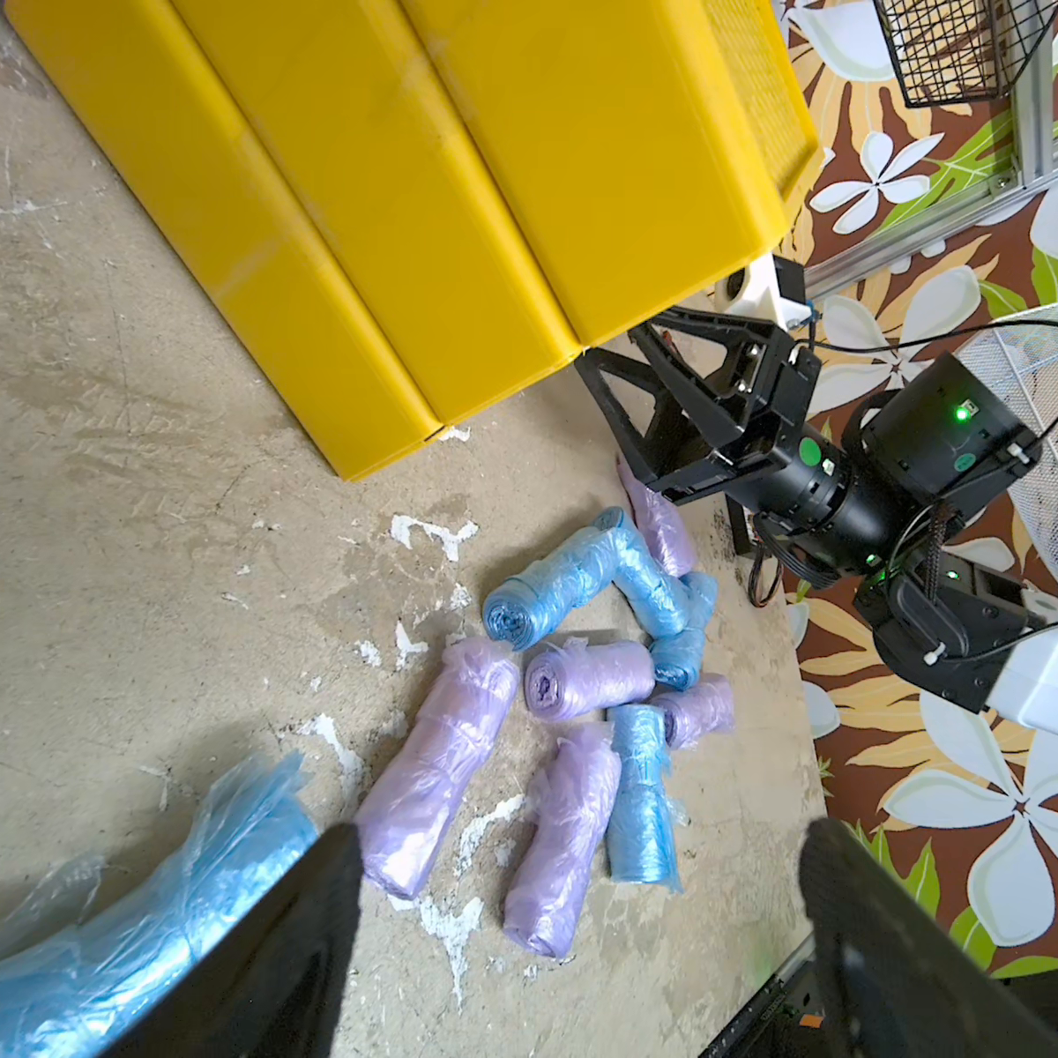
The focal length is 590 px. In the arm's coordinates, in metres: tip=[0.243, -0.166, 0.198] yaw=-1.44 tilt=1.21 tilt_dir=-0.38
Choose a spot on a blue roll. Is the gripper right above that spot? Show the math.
Blue roll: at (640, 821)
Spot straight below the gripper: (180, 856)
Gap right in the image: about 0.255 m
Gap up in the image: about 0.017 m
Image right, in the arm's axes = (cos(yaw), sin(yaw)) = (cos(-1.44), sin(-1.44)) = (0.130, -0.991)
Image up, in the arm's axes = (-sin(yaw), cos(yaw)) = (0.991, 0.130)
Move = gap right * image right + gap up * image up = 0.255 * (0.130, -0.991) + 0.017 * (0.991, 0.130) = (0.050, -0.250) m
Target = tip + move = (0.243, -0.166) + (0.050, -0.250) = (0.293, -0.416) m
Length of the move = sqrt(0.050^2 + (-0.250)^2) = 0.255 m
Lined up (within 0.02 m)? 0.255 >= 0.02, so no
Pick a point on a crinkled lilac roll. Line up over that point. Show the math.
Crinkled lilac roll: at (582, 677)
Spot straight below the gripper: (180, 856)
Gap right in the image: about 0.186 m
Gap up in the image: about 0.086 m
Image right, in the arm's axes = (cos(yaw), sin(yaw)) = (cos(-1.44), sin(-1.44)) = (0.130, -0.991)
Image up, in the arm's axes = (-sin(yaw), cos(yaw)) = (0.991, 0.130)
Move = gap right * image right + gap up * image up = 0.186 * (0.130, -0.991) + 0.086 * (0.991, 0.130) = (0.109, -0.173) m
Target = tip + move = (0.243, -0.166) + (0.109, -0.173) = (0.352, -0.339) m
Length of the move = sqrt(0.109^2 + (-0.173)^2) = 0.204 m
Already lined up (within 0.02 m)? 0.204 >= 0.02, so no
